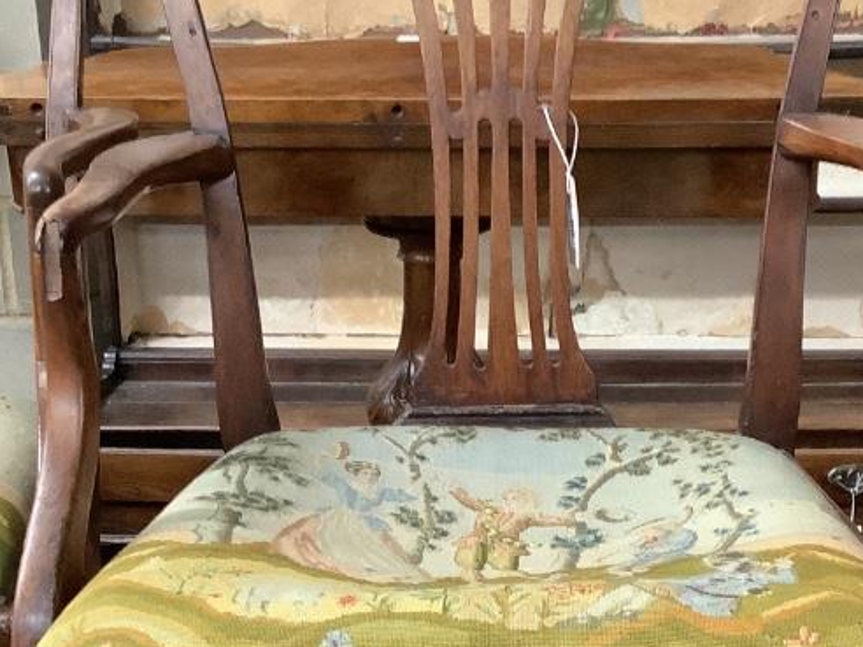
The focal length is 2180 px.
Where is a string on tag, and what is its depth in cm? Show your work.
Location: (569, 195)
Endpoints: (548, 104), (577, 288)
Apparent span = sqrt((577 - 548)^2 + (288 - 104)^2) = 186 px
Physical span: about 13.8 cm
Depth = focal length * physical span / apparent span = 2180 * 13.8 / 186 = 161.7 cm
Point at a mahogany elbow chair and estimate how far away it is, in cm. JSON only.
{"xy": [507, 542], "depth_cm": 139.3}
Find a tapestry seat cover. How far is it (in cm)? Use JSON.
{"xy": [499, 574], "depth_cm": 134.2}
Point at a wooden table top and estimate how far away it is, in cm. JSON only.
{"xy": [395, 95], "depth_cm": 184.4}
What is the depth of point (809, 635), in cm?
122.8
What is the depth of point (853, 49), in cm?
265.1
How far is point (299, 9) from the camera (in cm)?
273.7
